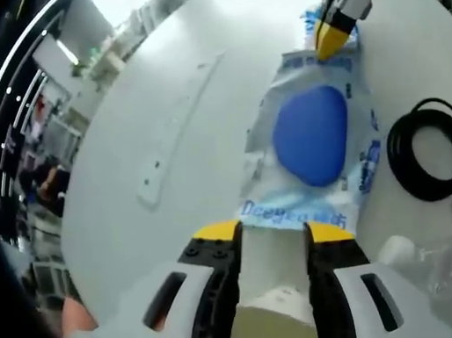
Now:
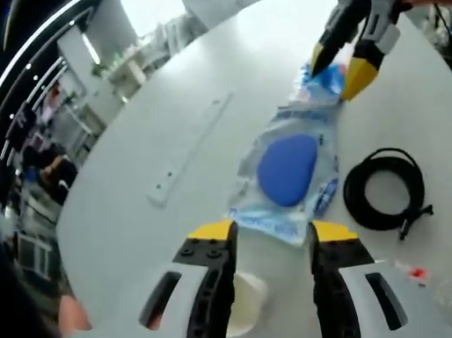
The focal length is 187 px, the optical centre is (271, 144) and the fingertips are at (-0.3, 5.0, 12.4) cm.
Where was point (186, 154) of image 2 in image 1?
[174, 136]
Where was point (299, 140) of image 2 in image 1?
[320, 93]
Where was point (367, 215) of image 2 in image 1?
[420, 183]
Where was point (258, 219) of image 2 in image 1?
[286, 210]
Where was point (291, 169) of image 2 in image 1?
[318, 134]
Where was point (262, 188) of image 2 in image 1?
[283, 164]
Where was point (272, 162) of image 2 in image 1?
[290, 127]
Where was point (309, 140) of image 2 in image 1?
[334, 92]
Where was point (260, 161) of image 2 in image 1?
[274, 128]
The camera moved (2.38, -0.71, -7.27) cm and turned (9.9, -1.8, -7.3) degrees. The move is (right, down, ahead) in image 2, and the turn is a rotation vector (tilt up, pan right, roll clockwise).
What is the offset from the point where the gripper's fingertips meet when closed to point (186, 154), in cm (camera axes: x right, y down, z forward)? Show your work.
Same point in image 1: (174, 136)
Lens distortion: too large to triangulate
Estimated depth ≈ 33.2 cm
Right of the camera ≈ -16.1 cm
Down from the camera ≈ 1.9 cm
From the fingertips = (right, down, depth) - fingertips = (-16.1, 1.9, 33.2) - (-0.3, 5.0, 12.4) = (-15.8, -3.1, 20.8) cm
Would closing now pinch that exact spot? no
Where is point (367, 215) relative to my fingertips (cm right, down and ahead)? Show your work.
Same point in image 1: (420, 183)
Lens distortion: too large to triangulate
Estimated depth ≈ 19.0 cm
Right of the camera ≈ 11.6 cm
Down from the camera ≈ 8.5 cm
From the fingertips = (right, down, depth) - fingertips = (11.6, 8.5, 19.0) - (-0.3, 5.0, 12.4) = (11.9, 3.5, 6.6) cm
Would closing now pinch that exact spot? no
